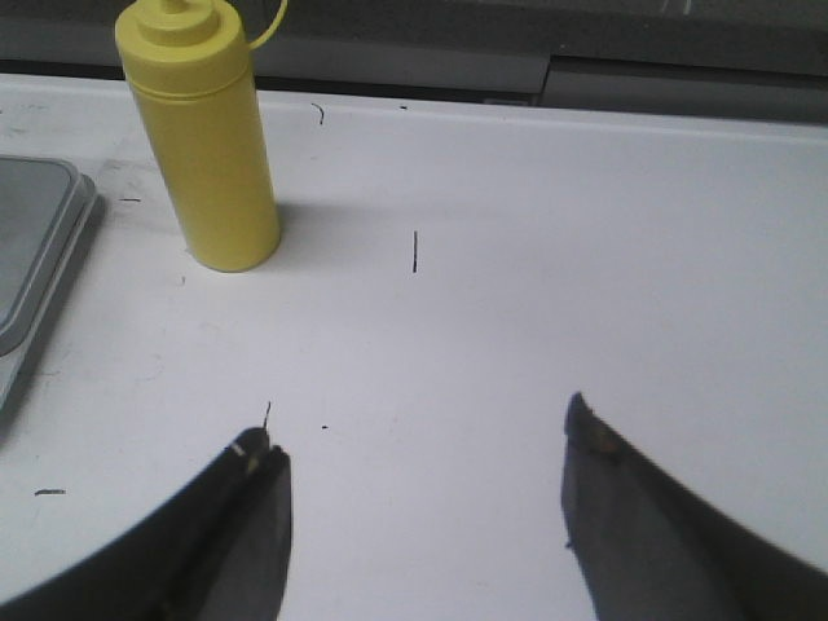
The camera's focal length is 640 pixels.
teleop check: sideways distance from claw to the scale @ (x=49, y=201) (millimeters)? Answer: left 235
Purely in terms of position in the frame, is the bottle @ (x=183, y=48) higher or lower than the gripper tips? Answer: higher
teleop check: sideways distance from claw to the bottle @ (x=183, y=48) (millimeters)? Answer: left 111
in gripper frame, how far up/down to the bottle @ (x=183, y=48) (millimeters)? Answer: up 74
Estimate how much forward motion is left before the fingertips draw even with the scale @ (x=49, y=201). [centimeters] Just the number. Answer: 30.4
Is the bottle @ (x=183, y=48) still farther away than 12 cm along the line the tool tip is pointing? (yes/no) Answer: yes
